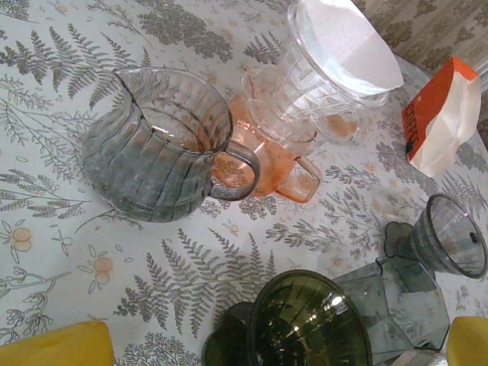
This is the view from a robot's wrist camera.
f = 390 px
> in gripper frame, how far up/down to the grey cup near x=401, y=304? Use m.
0.144 down
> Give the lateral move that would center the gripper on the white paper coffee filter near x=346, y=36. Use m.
0.056 right
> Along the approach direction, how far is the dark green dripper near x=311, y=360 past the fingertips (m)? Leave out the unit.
0.147
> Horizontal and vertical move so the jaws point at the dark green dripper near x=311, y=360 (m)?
0.028 right / 0.177 down
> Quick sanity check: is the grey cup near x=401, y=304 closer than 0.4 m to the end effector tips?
Yes.
